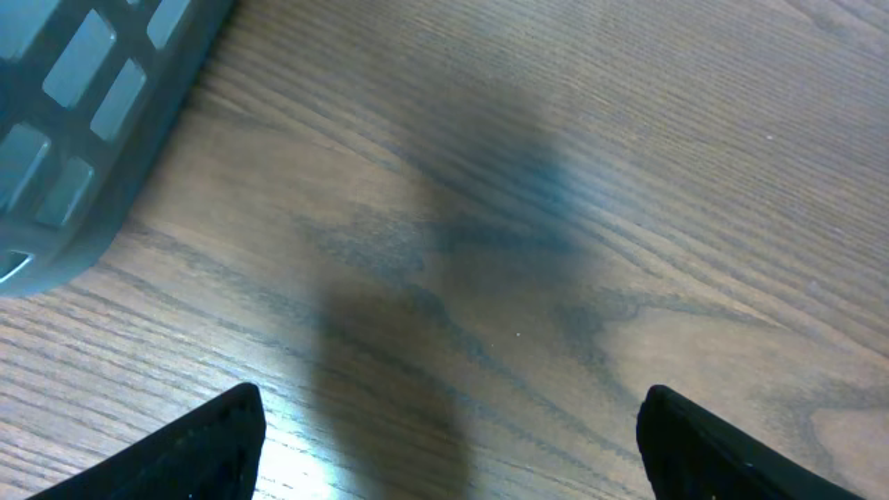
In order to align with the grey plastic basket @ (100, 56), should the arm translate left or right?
Left
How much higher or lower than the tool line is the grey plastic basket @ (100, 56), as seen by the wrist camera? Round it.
7cm up
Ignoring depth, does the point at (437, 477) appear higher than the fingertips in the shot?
No
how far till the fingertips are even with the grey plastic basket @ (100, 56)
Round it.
About 7cm
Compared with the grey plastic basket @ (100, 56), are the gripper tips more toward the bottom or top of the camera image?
Bottom
